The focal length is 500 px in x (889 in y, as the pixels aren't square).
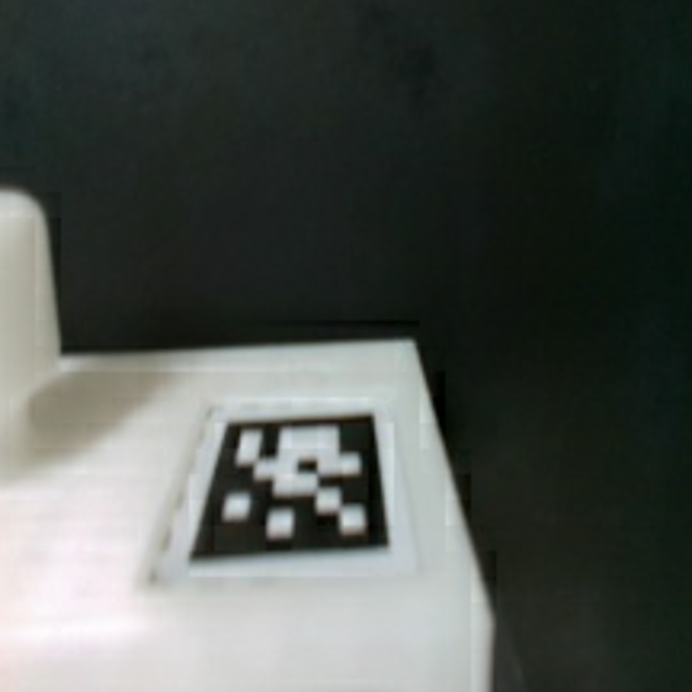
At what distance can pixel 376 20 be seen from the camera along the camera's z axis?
8.1 centimetres

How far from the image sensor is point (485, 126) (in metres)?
0.084

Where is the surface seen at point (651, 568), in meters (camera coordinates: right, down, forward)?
(0.059, 0.024, 0.098)

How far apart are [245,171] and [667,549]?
0.088 metres

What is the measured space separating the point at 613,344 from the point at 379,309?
0.042 m

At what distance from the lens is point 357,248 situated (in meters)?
0.087

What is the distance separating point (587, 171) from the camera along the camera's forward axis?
0.281 ft

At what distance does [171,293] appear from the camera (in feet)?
0.288

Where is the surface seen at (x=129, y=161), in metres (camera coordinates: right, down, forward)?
(-0.036, -0.017, 0.084)

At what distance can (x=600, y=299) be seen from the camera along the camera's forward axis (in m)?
0.089

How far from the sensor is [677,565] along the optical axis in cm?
9.7

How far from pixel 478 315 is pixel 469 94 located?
0.84 inches

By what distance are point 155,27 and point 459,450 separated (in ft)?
0.216

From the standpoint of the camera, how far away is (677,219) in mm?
87
